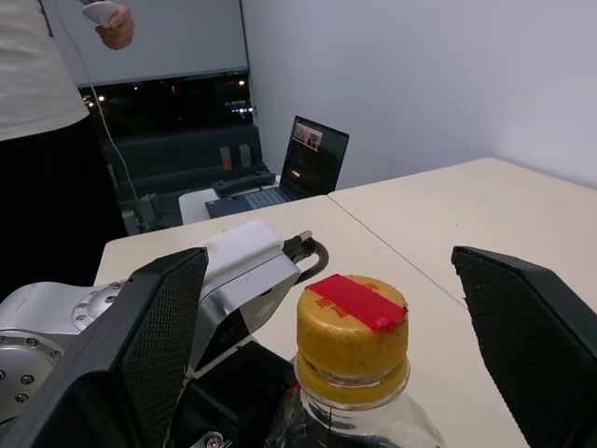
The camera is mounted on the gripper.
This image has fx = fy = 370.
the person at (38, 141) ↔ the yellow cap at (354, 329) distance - 87.0 cm.
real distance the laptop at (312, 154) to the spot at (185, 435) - 83.6 cm.
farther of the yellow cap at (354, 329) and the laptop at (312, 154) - The laptop.
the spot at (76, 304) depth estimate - 17.1 cm.
